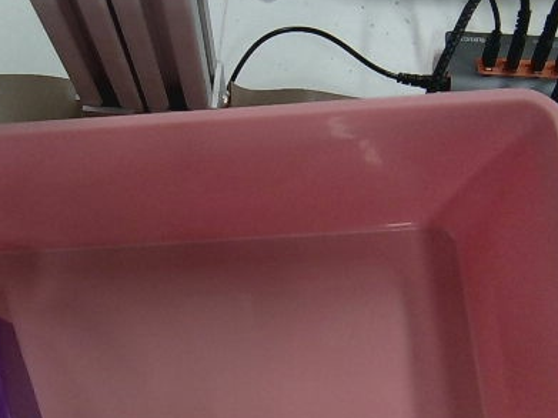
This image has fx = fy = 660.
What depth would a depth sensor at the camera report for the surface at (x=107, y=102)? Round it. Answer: 0.31 m
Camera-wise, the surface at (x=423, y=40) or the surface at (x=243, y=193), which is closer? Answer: the surface at (x=243, y=193)
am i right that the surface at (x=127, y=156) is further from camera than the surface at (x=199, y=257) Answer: nope
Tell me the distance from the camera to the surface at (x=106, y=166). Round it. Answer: 0.24 m
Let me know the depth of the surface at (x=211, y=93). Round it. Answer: 0.30 m
